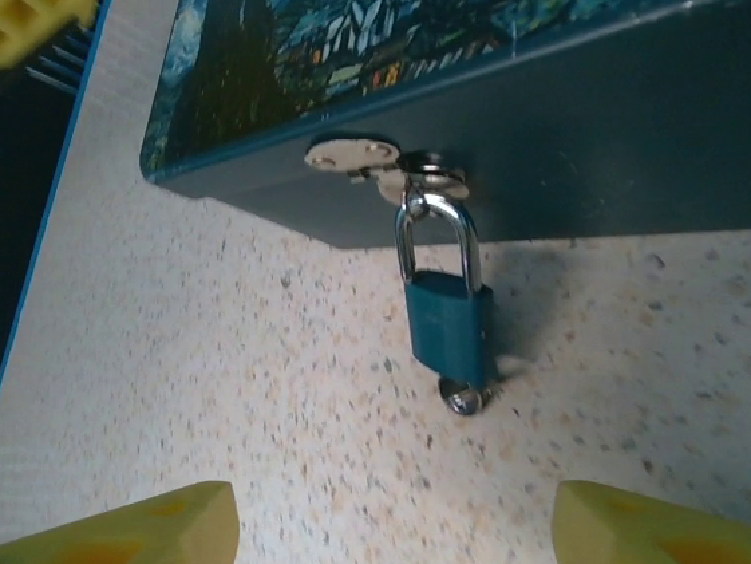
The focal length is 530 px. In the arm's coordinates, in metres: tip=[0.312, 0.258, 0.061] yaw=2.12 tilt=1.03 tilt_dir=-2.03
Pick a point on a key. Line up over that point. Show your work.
Key: at (465, 395)
Where the gripper would land: (530, 506)
Offset right in the picture ≈ -0.013 m
Offset up in the picture ≈ 0.028 m
Picture right, in the arm's axes = (cos(yaw), sin(yaw)) = (cos(2.12), sin(2.12)) = (-0.522, 0.853)
Picture up, in the arm's axes = (-sin(yaw), cos(yaw)) = (-0.853, -0.522)
Move = offset right · picture right + offset up · picture up = -0.013 · (-0.522, 0.853) + 0.028 · (-0.853, -0.522) = (-0.017, -0.026) m
New position = tip + move = (0.312, 0.258) + (-0.017, -0.026) = (0.295, 0.232) m
Length of the move = √((-0.017)² + (-0.026)²) = 0.031 m
Lined up before the move (within 0.02 m)? 0.031 ≥ 0.02, so no
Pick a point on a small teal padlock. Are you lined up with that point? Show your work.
Small teal padlock: at (447, 324)
Where the gripper would land: (530, 506)
Offset right in the picture ≈ -0.005 m
Offset up in the picture ≈ 0.042 m
Picture right, in the arm's axes = (cos(yaw), sin(yaw)) = (cos(2.12), sin(2.12)) = (-0.522, 0.853)
Picture up, in the arm's axes = (-sin(yaw), cos(yaw)) = (-0.853, -0.522)
Move = offset right · picture right + offset up · picture up = -0.005 · (-0.522, 0.853) + 0.042 · (-0.853, -0.522) = (-0.033, -0.026) m
New position = tip + move = (0.312, 0.258) + (-0.033, -0.026) = (0.279, 0.232) m
Length of the move = √((-0.033)² + (-0.026)²) = 0.042 m
Lined up (within 0.02 m)? 0.042 ≥ 0.02, so no
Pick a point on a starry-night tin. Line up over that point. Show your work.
Starry-night tin: at (585, 134)
Where the gripper would land: (530, 506)
Offset right in the picture ≈ 0.043 m
Offset up in the picture ≈ 0.057 m
Picture right, in the arm's axes = (cos(yaw), sin(yaw)) = (cos(2.12), sin(2.12)) = (-0.522, 0.853)
Picture up, in the arm's axes = (-sin(yaw), cos(yaw)) = (-0.853, -0.522)
Move = offset right · picture right + offset up · picture up = 0.043 · (-0.522, 0.853) + 0.057 · (-0.853, -0.522) = (-0.071, 0.007) m
New position = tip + move = (0.312, 0.258) + (-0.071, 0.007) = (0.241, 0.265) m
Length of the move = √((-0.071)² + 0.007²) = 0.071 m
Lined up before the move (within 0.02 m)? 0.071 ≥ 0.02, so no
